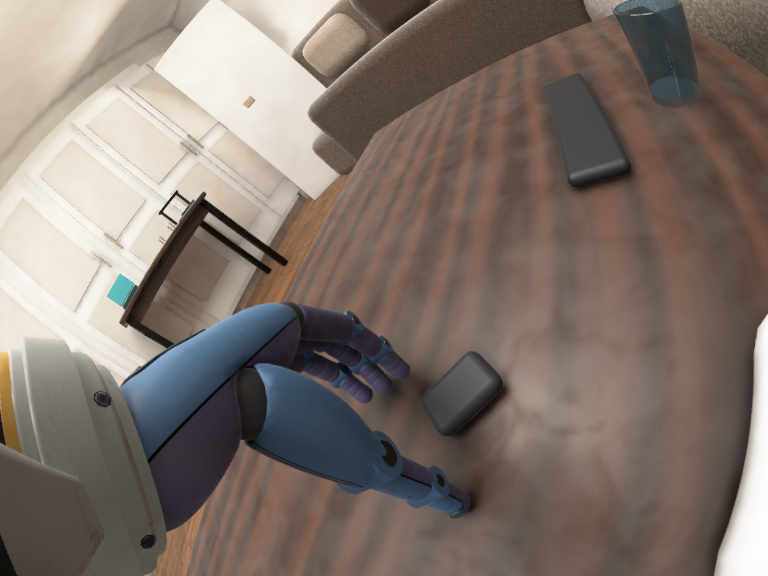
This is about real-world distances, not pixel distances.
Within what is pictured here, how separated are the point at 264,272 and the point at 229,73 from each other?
5.525ft

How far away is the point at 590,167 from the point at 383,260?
0.737 feet

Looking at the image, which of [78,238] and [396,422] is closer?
[396,422]

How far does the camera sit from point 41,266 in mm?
1155

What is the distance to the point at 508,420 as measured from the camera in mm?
150

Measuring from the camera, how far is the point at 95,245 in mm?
1502

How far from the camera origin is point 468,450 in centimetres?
15.6

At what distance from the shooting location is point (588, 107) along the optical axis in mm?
210

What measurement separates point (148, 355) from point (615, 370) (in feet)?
7.865

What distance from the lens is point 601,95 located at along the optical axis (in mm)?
223

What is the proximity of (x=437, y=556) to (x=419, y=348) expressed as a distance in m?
0.147

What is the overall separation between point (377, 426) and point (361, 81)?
1.718 meters

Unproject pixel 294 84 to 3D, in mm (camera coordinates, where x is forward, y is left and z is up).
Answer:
(2012, 708, 1611)

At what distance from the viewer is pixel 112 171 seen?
1.592 meters

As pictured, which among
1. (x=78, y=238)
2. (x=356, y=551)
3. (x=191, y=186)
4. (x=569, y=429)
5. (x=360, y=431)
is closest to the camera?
(x=360, y=431)

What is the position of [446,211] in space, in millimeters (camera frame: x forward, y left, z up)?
(303, -63, 78)

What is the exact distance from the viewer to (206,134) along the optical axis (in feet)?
7.195

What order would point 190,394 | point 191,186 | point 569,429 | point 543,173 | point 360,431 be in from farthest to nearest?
1. point 191,186
2. point 543,173
3. point 569,429
4. point 360,431
5. point 190,394

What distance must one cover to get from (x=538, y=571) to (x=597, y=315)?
0.454 ft

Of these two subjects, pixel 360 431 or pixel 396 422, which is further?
pixel 396 422

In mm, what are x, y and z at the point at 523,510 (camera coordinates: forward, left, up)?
(114, -69, -110)

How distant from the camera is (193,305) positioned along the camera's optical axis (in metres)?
2.019
